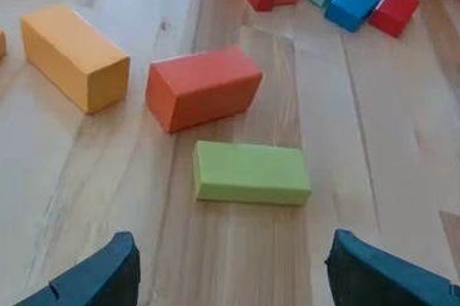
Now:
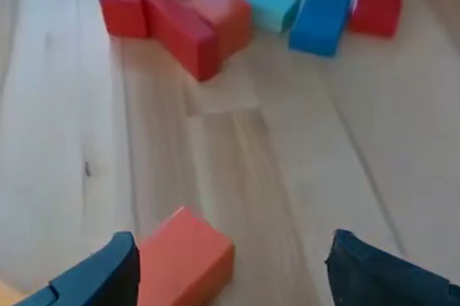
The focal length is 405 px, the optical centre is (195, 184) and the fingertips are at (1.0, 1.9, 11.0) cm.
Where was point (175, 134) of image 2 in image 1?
[230, 31]
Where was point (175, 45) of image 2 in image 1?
out of view
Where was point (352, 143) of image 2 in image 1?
[350, 81]
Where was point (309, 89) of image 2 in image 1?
[331, 43]
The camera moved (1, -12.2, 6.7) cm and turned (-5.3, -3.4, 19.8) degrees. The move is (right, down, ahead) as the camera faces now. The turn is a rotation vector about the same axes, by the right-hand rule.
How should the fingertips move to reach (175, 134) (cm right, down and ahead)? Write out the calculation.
Match in image 1: (230, 31)
Lens distortion: small
With the camera's turn undone = (230, 31) rotated by (5.3, 3.4, -19.8) degrees = (193, -21)
Disparity in y = -21 - 134 = -155 px
Pixels from centre = -21 - 184 = -205 px
Depth = (focal length · move down - pixels from centre · move ahead) / disparity = (405 · (-12.2) - (-205) · 6.7) / (-155) = (-4941 - (-1373.5)) / (-155) = -3567.5 / (-155) = 23.0 cm
Right of the camera = (x - centre x) · depth / focal length = (175 - 195) · 23.0 / 405 = -1.1 cm
Down from the camera = (y - centre y) · depth / focal length = (134 - 184) · 23.0 / 405 = -2.8 cm
From the fingertips = (right, down, depth) - fingertips = (-1.1, -2.8, 23.0) - (1.0, 1.9, 11.0) = (-2.1, -4.7, 12.0) cm
Between the fingers? no
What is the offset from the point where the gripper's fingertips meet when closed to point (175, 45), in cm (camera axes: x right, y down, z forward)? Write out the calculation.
Match in image 1: out of view, so can't triangulate
Estimated depth ≈ 25.4 cm
Right of the camera = (x - centre x) · depth / focal length = (175 - 195) · 25.4 / 405 = -1.3 cm
Down from the camera = (y - centre y) · depth / focal length = (45 - 184) · 25.4 / 405 = -8.7 cm
From the fingertips = (right, down, depth) - fingertips = (-1.3, -8.7, 25.4) - (1.0, 1.9, 11.0) = (-2.3, -10.6, 14.4) cm
Between the fingers? no
